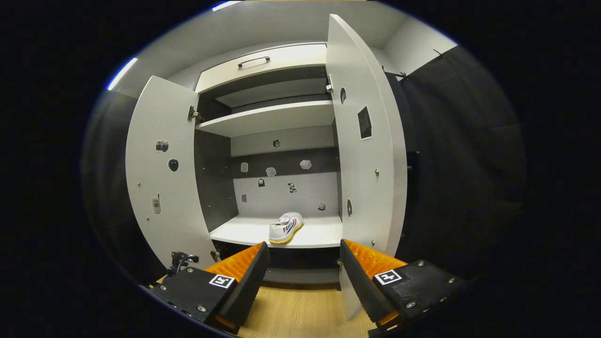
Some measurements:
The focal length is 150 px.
Q1. Give an estimate of the distance between the open cabinet located at x=277, y=117 and the spot at x=268, y=144.
[A] 10.3 centimeters
[B] 14.6 centimeters
[C] 20.7 centimeters
A1. C

Q2. What's the camera's distance to the open cabinet located at x=277, y=117?
[A] 44.6 centimeters
[B] 23.7 centimeters
A2. A

Q3. How far does the camera sit from the spot at x=294, y=183?
[A] 63.8 centimeters
[B] 30.2 centimeters
A3. A

Q4. How long would a straight line from the spot at x=294, y=183 to the spot at x=236, y=144 be?
[A] 33.7 centimeters
[B] 15.9 centimeters
A4. A

Q5. What depth would a depth sensor at the camera report for the spot at x=268, y=144?
[A] 125.0 centimeters
[B] 246.9 centimeters
[C] 63.2 centimeters
A5. C

Q6. Distance of the spot at x=418, y=203 from the lens?
[A] 70.5 centimeters
[B] 35.7 centimeters
A6. A

